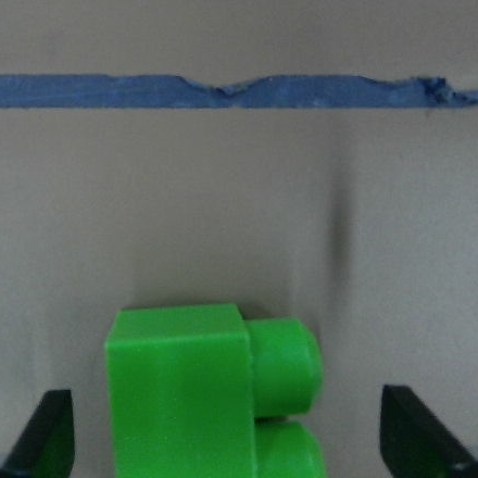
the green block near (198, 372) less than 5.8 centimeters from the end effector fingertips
Yes

